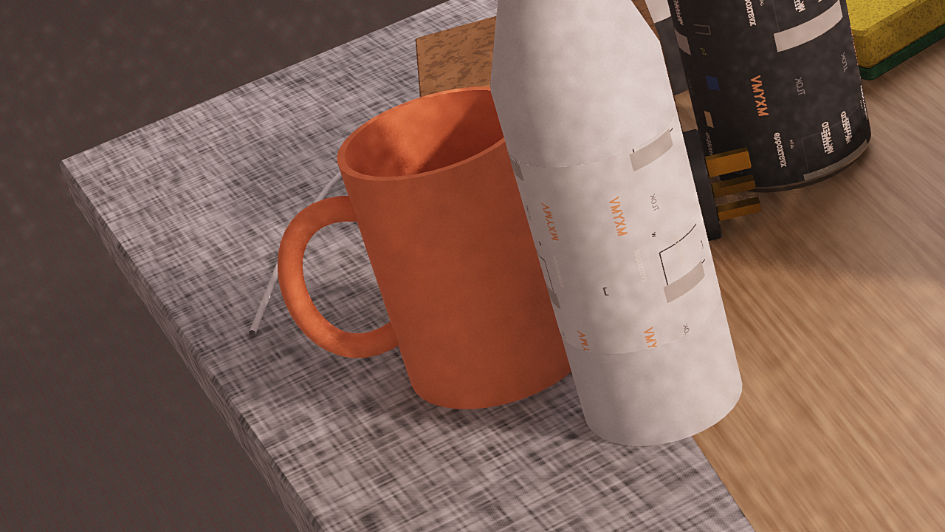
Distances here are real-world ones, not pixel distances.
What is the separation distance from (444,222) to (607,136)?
0.095 meters

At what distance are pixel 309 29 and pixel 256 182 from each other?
299.4cm

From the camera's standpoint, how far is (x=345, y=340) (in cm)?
76.6

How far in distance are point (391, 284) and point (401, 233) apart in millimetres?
28

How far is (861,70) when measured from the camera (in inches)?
36.12

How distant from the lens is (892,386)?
69.2 cm

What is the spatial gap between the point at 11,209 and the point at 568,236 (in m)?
3.006

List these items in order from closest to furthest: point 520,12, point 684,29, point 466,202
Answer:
1. point 520,12
2. point 466,202
3. point 684,29

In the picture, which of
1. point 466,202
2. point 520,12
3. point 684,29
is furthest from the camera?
point 684,29

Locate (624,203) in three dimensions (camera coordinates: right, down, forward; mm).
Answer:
(51, -21, 655)

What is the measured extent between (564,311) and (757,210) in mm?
158

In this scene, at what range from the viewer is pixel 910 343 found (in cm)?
71.3

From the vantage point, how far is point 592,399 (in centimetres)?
70.4

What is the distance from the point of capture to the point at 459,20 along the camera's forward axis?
3.735 ft

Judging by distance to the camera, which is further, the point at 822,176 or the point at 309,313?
the point at 822,176

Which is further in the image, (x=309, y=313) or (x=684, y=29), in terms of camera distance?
(x=684, y=29)

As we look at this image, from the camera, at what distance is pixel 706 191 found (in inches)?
31.65

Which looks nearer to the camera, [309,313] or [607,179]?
[607,179]

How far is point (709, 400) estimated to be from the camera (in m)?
0.697

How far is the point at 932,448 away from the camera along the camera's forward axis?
65.4 centimetres

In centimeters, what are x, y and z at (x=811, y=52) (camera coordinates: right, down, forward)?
(14.2, -8.9, 81.2)

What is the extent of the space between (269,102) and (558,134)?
1.591ft

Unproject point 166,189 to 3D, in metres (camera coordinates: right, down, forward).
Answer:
(-0.163, -0.041, 1.033)
